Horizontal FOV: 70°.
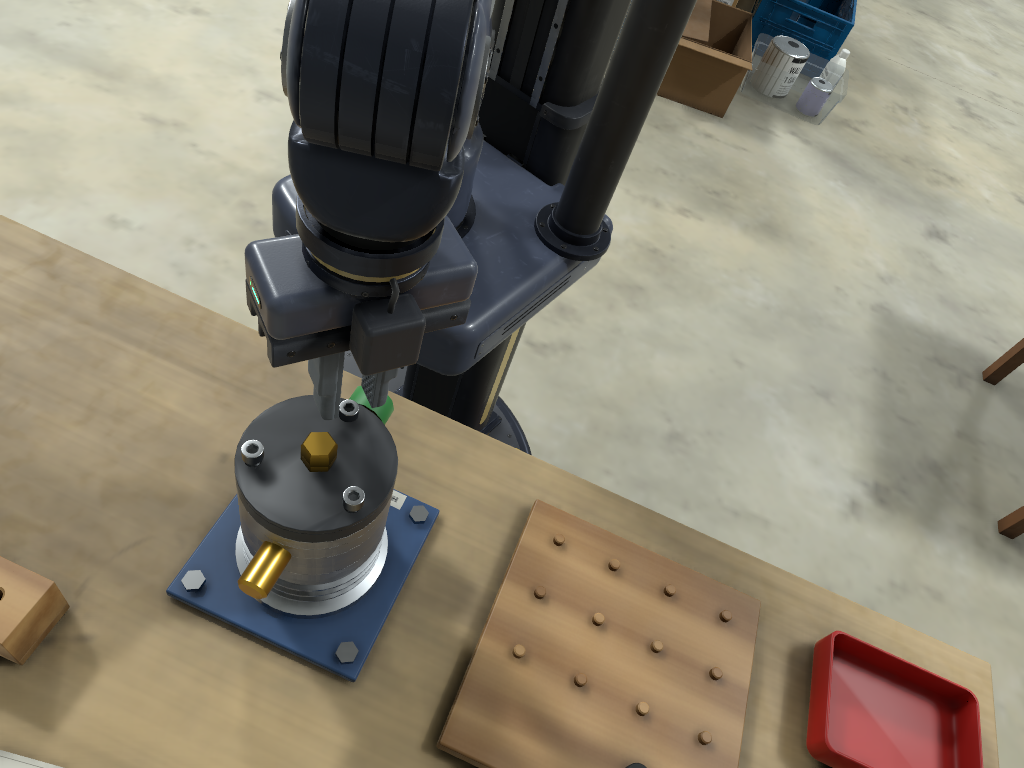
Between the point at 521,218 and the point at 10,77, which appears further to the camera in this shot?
the point at 10,77

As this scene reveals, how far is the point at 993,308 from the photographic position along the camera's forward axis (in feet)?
8.338

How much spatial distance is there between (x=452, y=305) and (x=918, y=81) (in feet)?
13.177

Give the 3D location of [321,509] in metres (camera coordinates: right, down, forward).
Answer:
(-0.115, 0.076, 0.441)

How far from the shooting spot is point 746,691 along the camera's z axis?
0.569 meters

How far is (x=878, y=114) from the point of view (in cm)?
324.3

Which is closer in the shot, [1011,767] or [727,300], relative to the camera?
[1011,767]

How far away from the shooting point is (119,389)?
0.614 m

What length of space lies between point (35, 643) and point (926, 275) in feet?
9.150

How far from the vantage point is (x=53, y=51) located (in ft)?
7.145

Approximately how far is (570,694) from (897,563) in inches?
60.98

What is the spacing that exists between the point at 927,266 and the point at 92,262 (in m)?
2.696

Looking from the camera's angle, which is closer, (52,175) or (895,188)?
(52,175)

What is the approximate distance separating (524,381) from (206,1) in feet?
6.028

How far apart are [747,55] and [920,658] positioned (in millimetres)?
2681

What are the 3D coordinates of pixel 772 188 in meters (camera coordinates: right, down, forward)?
(0.951, -0.714, 2.668)

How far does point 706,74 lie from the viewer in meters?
2.774

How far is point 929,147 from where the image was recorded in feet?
10.391

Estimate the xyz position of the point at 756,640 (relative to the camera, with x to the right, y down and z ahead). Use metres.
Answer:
(0.205, 0.216, 0.614)

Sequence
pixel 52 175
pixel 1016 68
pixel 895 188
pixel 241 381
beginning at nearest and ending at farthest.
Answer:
pixel 241 381
pixel 52 175
pixel 895 188
pixel 1016 68

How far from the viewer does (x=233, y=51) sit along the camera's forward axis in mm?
2390

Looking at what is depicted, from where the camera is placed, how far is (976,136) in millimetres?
3347

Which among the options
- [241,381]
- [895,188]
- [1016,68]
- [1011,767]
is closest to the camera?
[241,381]
